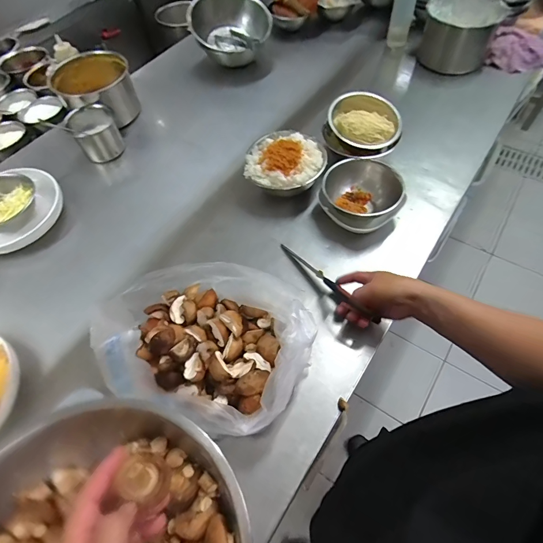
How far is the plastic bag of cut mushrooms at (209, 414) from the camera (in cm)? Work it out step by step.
Opposite edges: (89, 331), (317, 331)
True size ≈ 34.6 cm
Apparent size = 317 - 89 = 228 px
Focal length ≈ 350 px
Distance = focal length × true size / apparent size = 350 × 34.6 / 228 = 53.1 cm
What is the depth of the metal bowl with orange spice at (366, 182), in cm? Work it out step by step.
Opposite edges: (318, 196), (406, 196)
True size ≈ 17.5 cm
Apparent size = 406 - 318 = 88 px
Distance = focal length × true size / apparent size = 350 × 17.5 / 88 = 69.6 cm
